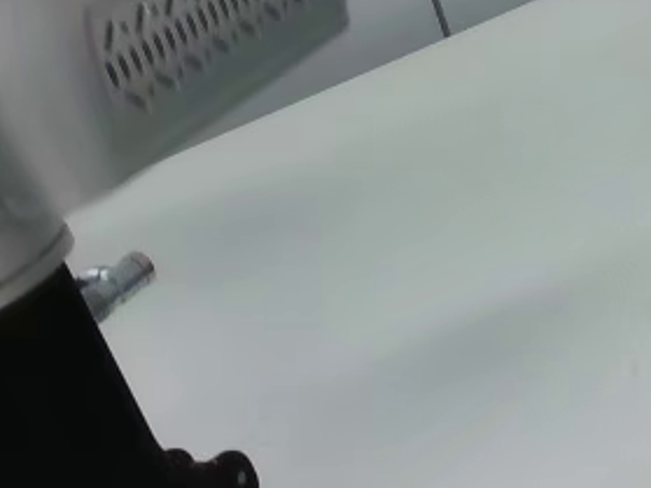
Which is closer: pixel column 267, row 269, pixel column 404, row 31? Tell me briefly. Should be pixel column 267, row 269.
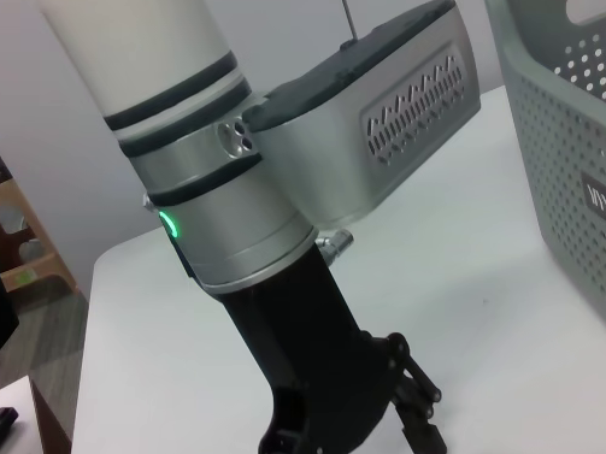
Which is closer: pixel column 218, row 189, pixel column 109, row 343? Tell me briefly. Should be pixel column 218, row 189.
